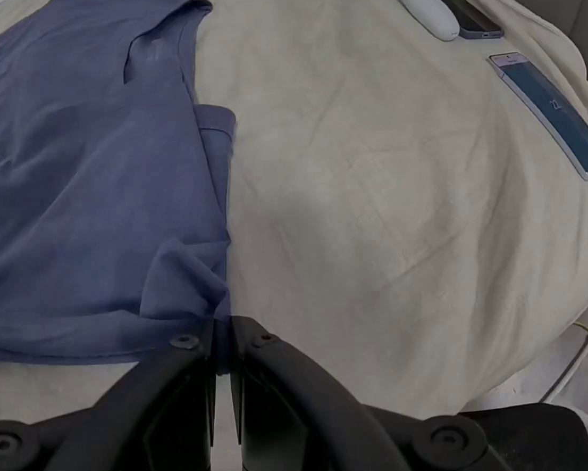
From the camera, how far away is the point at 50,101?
0.17m

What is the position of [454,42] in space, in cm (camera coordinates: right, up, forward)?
(17.4, 18.1, 24.1)

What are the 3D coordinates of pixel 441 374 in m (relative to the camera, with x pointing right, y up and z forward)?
(0.073, -0.067, 0.128)

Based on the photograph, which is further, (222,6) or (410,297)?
(222,6)

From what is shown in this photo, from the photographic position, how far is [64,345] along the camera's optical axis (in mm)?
115

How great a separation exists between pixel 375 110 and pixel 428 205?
7.4cm

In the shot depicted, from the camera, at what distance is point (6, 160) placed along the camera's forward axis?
141 millimetres

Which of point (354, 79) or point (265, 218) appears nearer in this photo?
point (265, 218)

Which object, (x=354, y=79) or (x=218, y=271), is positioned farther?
(x=354, y=79)

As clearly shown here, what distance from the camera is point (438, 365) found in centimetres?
12.9

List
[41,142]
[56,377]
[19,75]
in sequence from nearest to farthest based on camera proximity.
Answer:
[56,377]
[41,142]
[19,75]

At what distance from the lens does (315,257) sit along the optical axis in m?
0.15

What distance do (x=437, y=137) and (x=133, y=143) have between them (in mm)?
196

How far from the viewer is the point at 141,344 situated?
123mm

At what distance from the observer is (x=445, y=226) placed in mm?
155

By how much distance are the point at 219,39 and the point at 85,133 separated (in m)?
0.14

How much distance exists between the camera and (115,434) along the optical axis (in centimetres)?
4.6

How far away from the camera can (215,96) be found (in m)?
0.19

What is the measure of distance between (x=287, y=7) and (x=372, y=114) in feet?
0.55

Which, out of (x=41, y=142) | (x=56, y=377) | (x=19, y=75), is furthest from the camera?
(x=19, y=75)

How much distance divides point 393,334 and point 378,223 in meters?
0.06

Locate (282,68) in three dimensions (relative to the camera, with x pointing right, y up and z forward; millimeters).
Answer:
(-5, 124, 203)

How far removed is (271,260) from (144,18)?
0.28 meters
